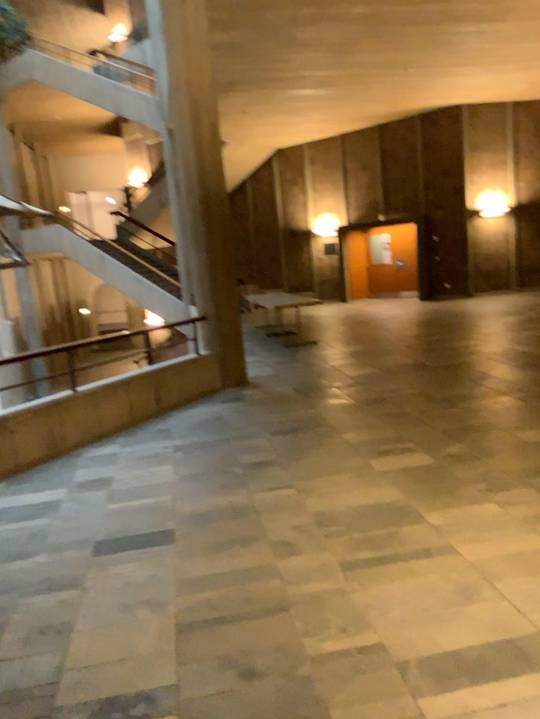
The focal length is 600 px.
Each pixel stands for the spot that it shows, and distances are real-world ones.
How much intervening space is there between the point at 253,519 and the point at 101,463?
5.98ft

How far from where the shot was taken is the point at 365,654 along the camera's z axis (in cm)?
227

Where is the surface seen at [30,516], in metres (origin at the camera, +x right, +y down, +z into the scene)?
(-1.55, 1.03, 3.84)

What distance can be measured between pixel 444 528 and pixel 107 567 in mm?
1799

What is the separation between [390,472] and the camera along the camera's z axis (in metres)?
4.02

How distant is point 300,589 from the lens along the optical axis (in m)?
2.73

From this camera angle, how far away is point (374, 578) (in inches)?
109

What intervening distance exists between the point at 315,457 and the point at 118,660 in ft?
7.49

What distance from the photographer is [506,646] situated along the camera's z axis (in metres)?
2.25

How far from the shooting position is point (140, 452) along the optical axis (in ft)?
16.4

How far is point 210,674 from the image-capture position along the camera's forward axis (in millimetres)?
2244

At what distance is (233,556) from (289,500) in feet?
2.36

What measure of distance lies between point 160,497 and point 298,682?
80.1 inches

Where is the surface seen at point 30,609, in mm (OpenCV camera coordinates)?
(-1125, 1182, 2787)

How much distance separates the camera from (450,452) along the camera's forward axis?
426 cm

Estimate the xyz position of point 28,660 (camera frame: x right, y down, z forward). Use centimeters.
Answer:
(-99, 124, 243)

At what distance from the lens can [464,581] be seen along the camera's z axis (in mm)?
2686
